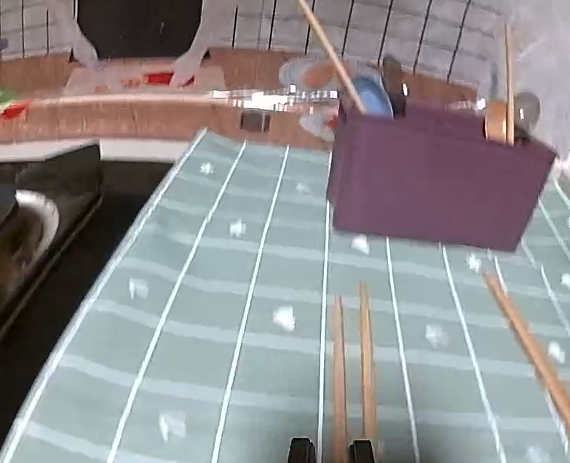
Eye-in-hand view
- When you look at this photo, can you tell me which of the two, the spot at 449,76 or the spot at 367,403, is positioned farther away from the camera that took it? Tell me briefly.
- The spot at 449,76 is further away.
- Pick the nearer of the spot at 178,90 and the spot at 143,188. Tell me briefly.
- The spot at 143,188 is in front.
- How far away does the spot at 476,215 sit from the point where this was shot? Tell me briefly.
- 35.9 cm, roughly.
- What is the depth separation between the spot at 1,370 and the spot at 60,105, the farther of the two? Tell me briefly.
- Roughly 29.8 cm farther from the camera.
